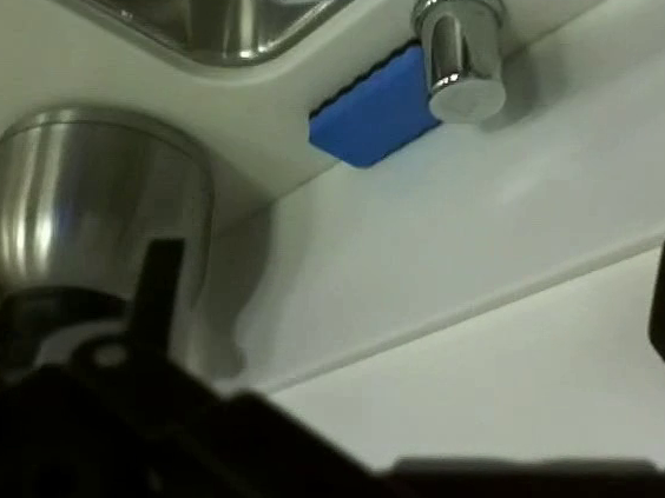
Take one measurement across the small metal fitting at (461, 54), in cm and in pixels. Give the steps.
Physical span: about 4.2 cm
Edges: (423, 54), (502, 54)
Span in pixels = 502 - 423 = 79 px
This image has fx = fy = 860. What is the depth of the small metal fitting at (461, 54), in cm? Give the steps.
Depth = focal length * physical span / span in pixels = 860 * 4.2 / 79 = 45.7 cm
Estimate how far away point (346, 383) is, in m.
0.53
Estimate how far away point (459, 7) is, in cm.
48.4
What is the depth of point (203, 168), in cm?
61.1
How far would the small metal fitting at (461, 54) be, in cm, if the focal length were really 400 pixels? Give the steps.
Depth = focal length * physical span / span in pixels = 400 * 4.2 / 79 = 21.3 cm
